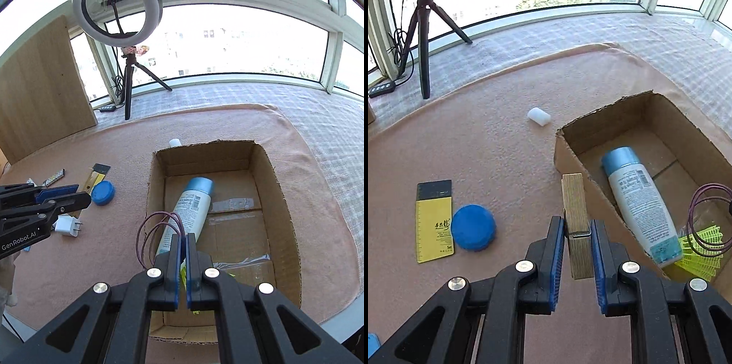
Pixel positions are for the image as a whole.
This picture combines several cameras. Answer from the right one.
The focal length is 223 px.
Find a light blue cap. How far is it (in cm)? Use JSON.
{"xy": [620, 160], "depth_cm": 24.4}
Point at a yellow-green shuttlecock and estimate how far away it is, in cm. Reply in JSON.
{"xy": [702, 251], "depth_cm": 18.7}
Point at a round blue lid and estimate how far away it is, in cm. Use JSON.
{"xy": [473, 228], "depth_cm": 20.3}
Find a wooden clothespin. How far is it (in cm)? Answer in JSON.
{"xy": [576, 226], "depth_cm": 11.6}
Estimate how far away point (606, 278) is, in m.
0.073
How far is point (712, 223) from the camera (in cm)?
25.4
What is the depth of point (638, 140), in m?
0.306
